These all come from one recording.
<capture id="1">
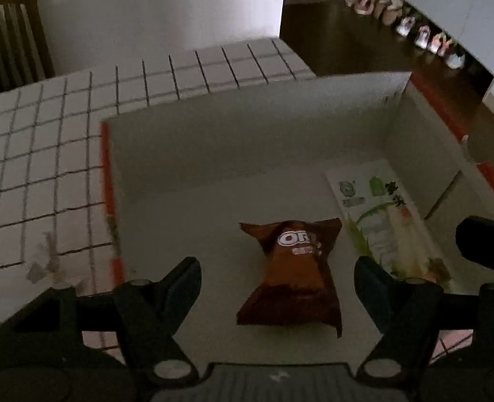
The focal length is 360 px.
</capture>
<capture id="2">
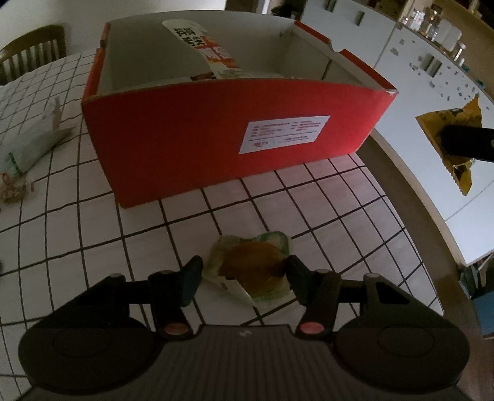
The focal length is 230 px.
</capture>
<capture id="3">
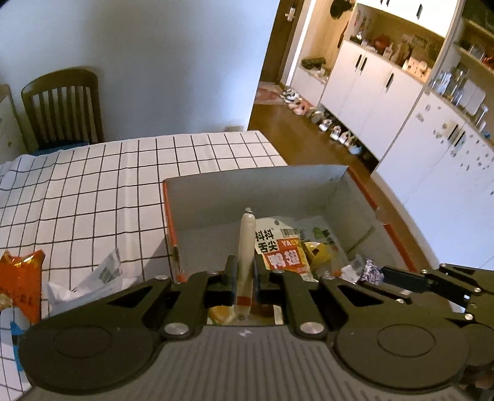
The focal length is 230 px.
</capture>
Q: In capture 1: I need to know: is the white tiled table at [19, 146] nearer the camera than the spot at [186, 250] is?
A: No.
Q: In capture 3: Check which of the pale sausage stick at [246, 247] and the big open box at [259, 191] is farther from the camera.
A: The big open box.
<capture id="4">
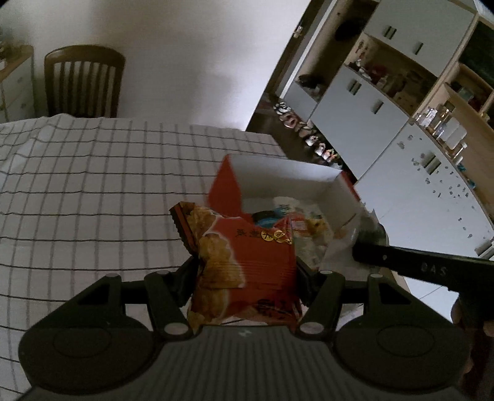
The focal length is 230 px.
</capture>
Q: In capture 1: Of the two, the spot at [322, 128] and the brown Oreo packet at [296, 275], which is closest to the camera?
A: The brown Oreo packet at [296, 275].
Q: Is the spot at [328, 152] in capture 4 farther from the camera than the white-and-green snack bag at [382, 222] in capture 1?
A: Yes.
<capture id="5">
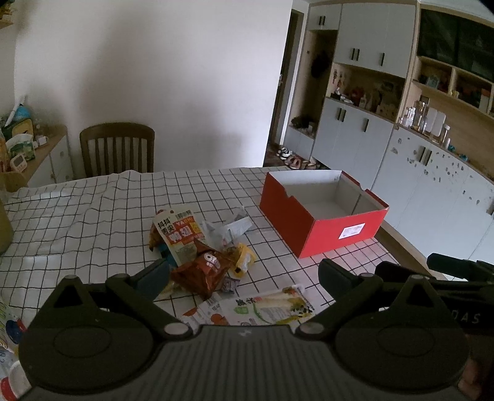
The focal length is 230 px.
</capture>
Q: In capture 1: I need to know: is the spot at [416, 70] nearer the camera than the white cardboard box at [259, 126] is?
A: No.
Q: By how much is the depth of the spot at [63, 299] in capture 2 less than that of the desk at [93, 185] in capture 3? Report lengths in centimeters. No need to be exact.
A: 22 cm.
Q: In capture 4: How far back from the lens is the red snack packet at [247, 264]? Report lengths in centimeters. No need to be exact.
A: Approx. 11 cm.
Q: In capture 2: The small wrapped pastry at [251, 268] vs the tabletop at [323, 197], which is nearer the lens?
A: The small wrapped pastry.
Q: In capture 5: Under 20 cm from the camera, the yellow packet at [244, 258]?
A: No.
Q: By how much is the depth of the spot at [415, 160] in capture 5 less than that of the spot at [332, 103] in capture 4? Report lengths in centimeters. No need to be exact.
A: 59 cm.
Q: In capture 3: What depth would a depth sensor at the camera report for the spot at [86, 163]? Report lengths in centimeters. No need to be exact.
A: Approx. 37 cm.
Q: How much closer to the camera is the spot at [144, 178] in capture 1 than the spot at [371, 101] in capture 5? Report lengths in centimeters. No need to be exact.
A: 185 cm.
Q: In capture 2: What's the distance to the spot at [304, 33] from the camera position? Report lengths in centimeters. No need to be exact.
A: Approx. 26 cm.
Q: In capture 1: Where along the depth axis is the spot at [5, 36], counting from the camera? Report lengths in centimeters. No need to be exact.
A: Approx. 80 cm.
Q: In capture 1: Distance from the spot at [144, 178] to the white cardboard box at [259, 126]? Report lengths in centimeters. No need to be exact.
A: Approx. 11 cm.
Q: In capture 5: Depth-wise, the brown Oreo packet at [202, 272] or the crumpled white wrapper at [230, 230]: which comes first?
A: The brown Oreo packet.
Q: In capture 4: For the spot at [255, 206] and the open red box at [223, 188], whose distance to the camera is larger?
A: The spot at [255, 206].
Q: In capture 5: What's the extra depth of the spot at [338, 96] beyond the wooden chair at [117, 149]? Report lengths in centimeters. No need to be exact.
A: Approx. 123 cm.
